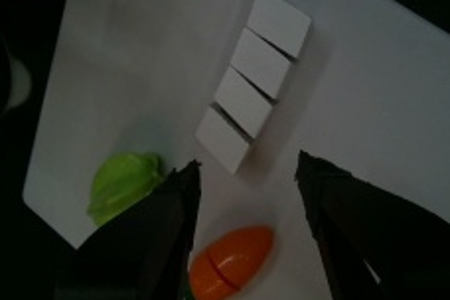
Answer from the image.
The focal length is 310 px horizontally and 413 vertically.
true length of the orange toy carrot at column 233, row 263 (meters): 0.073
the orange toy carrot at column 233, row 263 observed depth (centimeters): 23.6
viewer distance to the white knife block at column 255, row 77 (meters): 0.204
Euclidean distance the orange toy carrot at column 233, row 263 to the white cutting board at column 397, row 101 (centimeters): 14.7
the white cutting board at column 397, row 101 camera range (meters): 0.215
